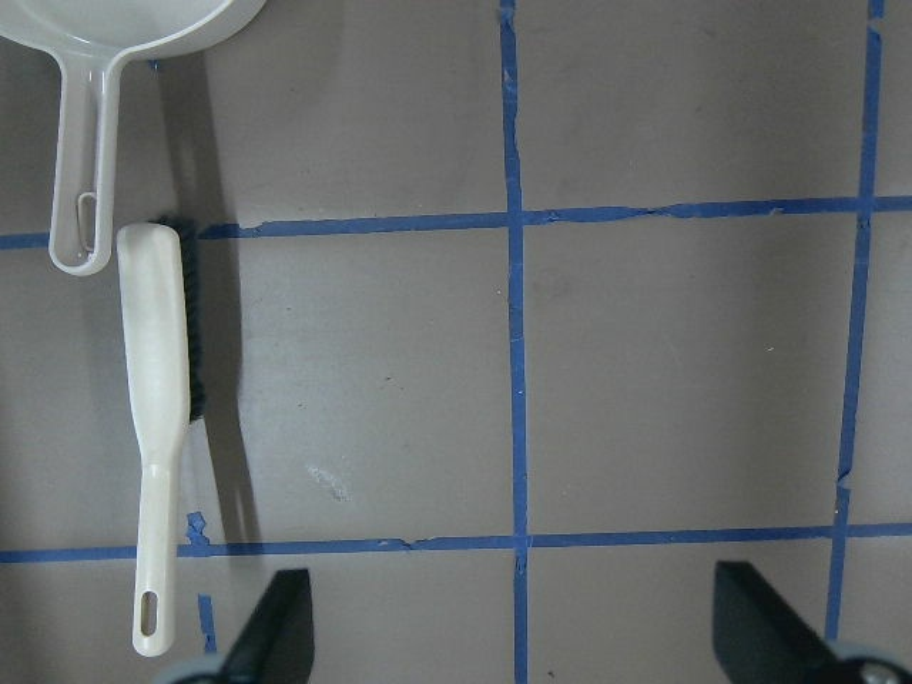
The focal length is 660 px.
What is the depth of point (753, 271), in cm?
45.7
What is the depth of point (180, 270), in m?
0.425
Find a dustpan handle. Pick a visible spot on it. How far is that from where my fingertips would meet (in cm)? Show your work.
Where the fingertips would meet: at (507, 580), depth ≈ 16.0 cm
Dustpan handle: at (90, 91), depth ≈ 38.9 cm
Ahead = object depth - fingertip depth = 38.9 - 16.0 = 22.9 cm
Right of the fingertips ≈ -22.9 cm
Down from the fingertips ≈ -20.5 cm
Total distance = √(ahead² + right² + down²) = √(22.9² + (-22.9)² + (-20.5)²) = 38.3 cm
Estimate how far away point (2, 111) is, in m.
0.449
